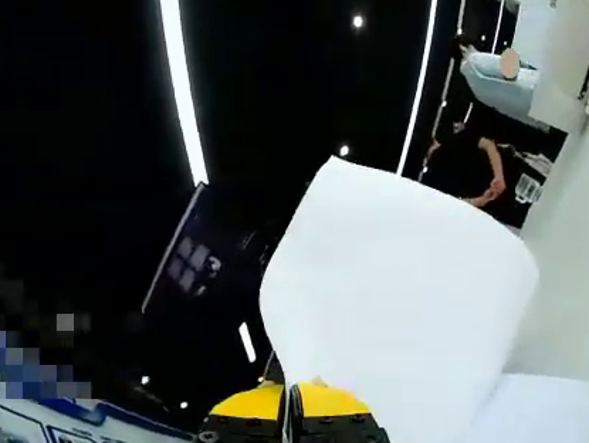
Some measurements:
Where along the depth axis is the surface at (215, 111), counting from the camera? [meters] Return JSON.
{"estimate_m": 2.31}
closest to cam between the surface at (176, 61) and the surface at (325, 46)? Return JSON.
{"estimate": "surface at (176, 61)"}
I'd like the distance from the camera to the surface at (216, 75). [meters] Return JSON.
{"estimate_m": 2.15}
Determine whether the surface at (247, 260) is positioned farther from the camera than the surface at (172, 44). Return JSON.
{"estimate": false}
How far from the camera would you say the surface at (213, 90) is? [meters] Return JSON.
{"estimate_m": 2.20}
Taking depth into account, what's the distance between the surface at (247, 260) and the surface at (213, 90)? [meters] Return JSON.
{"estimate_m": 1.88}
